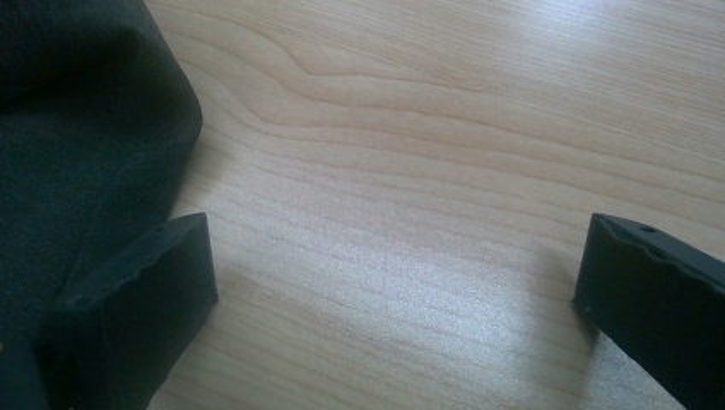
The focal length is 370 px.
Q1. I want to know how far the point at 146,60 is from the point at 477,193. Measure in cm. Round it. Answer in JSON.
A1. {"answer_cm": 10}

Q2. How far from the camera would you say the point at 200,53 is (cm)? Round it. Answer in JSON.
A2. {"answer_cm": 14}

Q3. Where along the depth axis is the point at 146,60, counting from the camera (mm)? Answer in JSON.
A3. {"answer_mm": 97}

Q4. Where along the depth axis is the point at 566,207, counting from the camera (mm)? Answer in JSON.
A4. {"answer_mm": 109}

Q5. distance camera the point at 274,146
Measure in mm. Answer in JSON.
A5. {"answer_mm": 119}

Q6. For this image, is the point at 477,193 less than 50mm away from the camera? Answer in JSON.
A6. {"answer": false}

